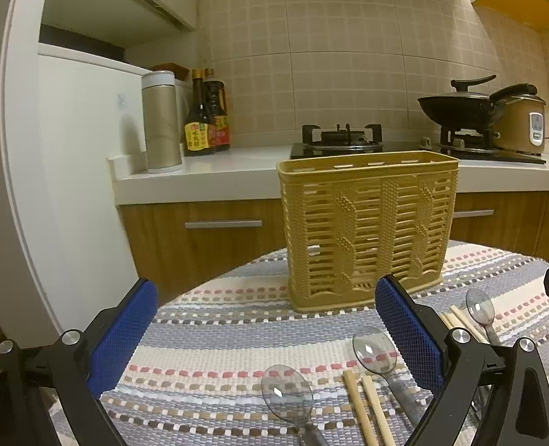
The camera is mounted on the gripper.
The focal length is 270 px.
In camera coordinates, the spot at (89, 138) has a depth of 38.0 centimetres.
The Euclidean distance from the spot at (202, 27) to the spot at (126, 402) measures 113.6 centimetres.
The segment joining the spot at (157, 417) and the spot at (89, 138) has a length of 44.1 centimetres.
The picture puts the spot at (170, 358) at a depth of 21.4 centimetres.
The picture puts the spot at (157, 417) at a depth of 15.4 centimetres.
